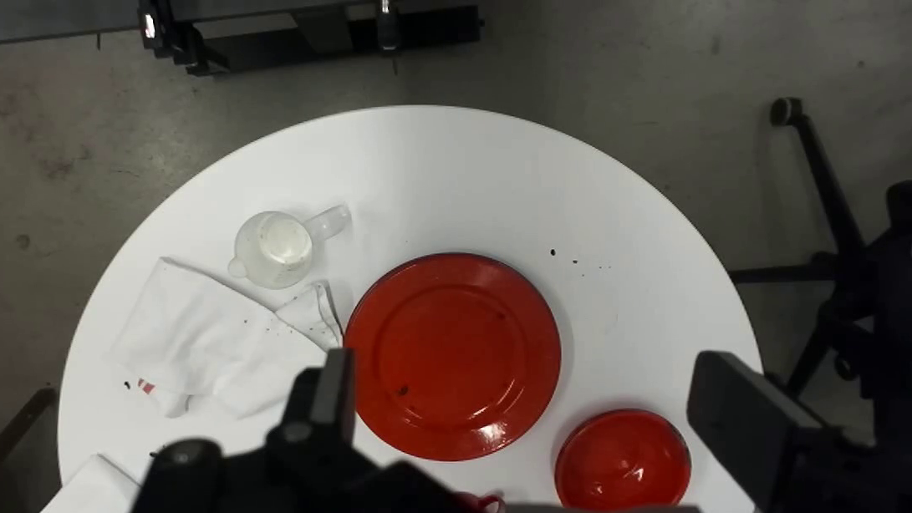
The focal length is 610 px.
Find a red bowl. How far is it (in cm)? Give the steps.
Pixel: (622, 460)
Endpoints: (557, 459), (690, 459)
Apparent size = 690 - 557 = 133 px
True size ≈ 16.4 cm
Distance from the camera = focal length × true size / apparent size = 610 × 16.4 / 133 = 75.2 cm
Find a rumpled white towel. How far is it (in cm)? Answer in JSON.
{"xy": [212, 335], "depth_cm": 74.9}
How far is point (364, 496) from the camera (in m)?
0.09
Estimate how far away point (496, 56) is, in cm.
138.1
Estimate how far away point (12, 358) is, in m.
1.54
